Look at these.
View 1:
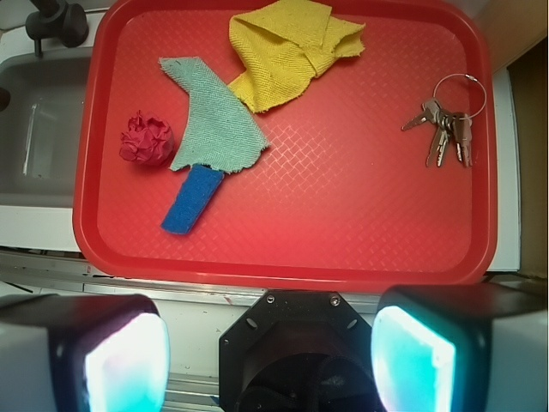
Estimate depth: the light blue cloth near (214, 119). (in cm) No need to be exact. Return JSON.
{"value_cm": 28}
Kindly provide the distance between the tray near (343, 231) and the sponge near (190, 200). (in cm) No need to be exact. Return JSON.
{"value_cm": 15}
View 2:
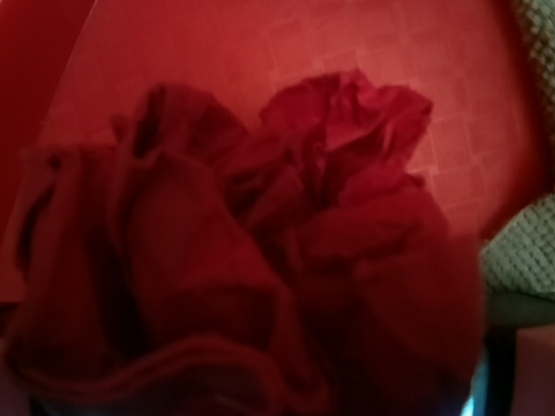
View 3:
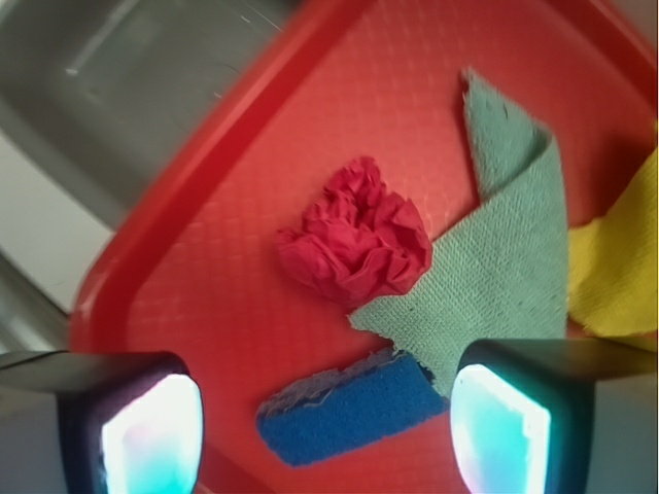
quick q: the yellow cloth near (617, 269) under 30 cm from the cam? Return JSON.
{"value": true}
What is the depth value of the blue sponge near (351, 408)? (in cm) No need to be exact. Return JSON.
{"value_cm": 14}
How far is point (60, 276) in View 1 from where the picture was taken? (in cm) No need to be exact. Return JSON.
{"value_cm": 28}
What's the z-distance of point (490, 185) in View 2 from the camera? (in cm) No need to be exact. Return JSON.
{"value_cm": 7}
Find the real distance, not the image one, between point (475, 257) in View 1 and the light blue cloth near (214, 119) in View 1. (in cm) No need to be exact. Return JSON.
{"value_cm": 29}
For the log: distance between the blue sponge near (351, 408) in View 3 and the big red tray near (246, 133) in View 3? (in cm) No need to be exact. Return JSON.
{"value_cm": 13}
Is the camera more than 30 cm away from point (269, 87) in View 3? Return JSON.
{"value": false}
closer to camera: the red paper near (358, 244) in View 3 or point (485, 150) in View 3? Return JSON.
{"value": "red paper near (358, 244) in View 3"}
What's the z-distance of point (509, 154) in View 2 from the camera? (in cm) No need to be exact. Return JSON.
{"value_cm": 7}
